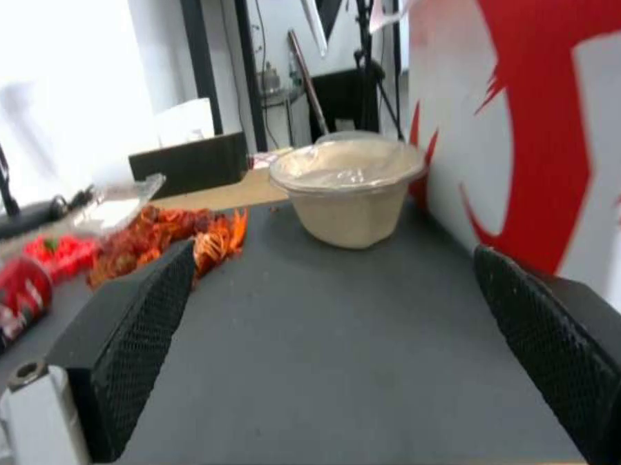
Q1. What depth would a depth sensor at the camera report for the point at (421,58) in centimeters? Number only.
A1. 32.4

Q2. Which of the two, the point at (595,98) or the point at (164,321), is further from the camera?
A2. point at (595,98)

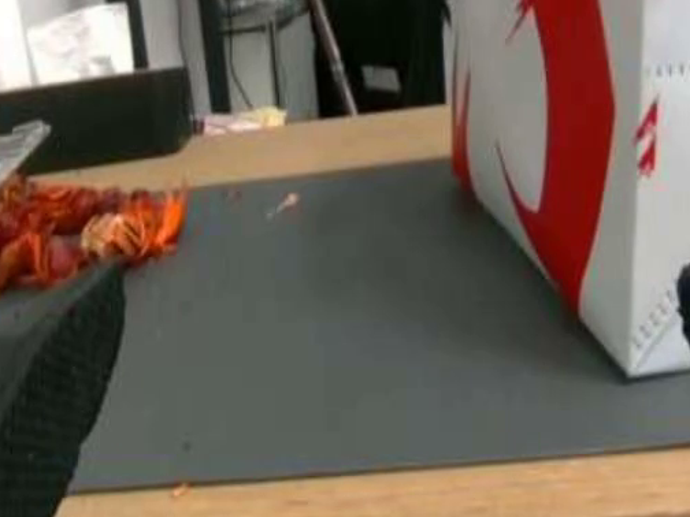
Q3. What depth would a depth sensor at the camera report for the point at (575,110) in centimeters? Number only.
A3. 28.4

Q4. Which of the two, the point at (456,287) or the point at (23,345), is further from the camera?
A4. point at (456,287)

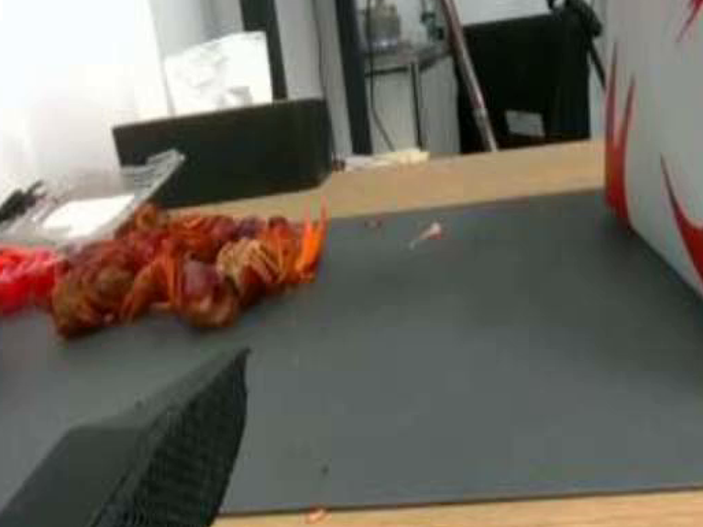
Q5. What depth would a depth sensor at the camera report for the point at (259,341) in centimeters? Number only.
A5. 39.6

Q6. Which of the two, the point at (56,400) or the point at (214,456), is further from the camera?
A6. point at (56,400)

